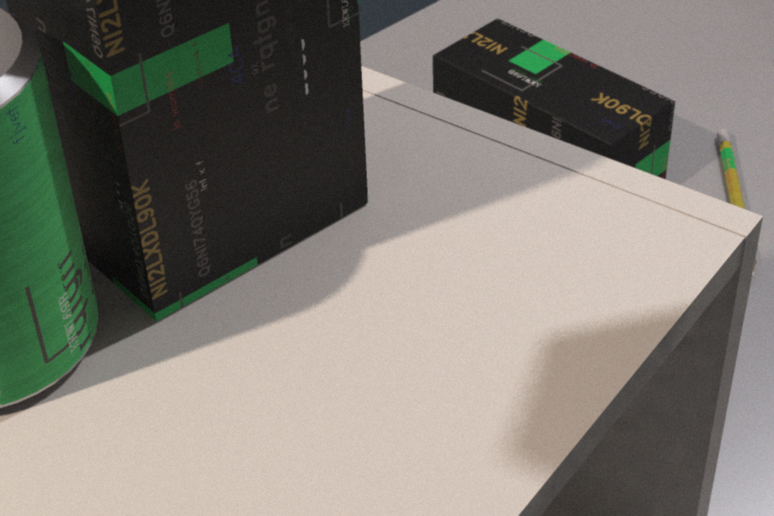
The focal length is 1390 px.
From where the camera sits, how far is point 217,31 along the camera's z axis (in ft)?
1.376

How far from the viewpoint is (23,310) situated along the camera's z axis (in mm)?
414

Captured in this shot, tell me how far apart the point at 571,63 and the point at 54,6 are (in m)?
0.487

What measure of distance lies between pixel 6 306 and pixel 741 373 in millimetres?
435

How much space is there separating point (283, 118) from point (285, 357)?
0.078m

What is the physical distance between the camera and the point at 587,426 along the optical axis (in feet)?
1.387

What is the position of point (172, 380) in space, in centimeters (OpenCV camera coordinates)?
(-6.8, 3.9, 44.3)

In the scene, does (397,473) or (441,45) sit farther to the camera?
(441,45)

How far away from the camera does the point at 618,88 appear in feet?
2.704

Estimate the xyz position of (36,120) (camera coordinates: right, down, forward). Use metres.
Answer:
(-0.098, -0.039, 0.392)

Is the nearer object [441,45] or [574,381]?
[574,381]

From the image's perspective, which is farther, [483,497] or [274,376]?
[274,376]

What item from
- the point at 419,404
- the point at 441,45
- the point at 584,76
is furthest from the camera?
the point at 441,45

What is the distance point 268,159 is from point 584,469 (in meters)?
0.236

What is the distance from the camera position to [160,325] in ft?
1.518

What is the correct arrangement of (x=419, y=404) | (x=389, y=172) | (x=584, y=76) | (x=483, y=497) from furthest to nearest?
(x=584, y=76) > (x=389, y=172) > (x=419, y=404) > (x=483, y=497)

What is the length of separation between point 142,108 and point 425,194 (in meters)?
0.132

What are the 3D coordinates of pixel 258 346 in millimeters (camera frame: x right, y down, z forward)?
(-42, 29, 454)

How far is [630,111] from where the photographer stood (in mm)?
806

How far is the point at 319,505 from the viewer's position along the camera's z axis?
0.403 m

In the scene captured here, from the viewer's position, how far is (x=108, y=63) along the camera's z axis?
1.304ft

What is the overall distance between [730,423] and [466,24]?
40.5 centimetres

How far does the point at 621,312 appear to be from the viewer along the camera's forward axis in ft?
1.512
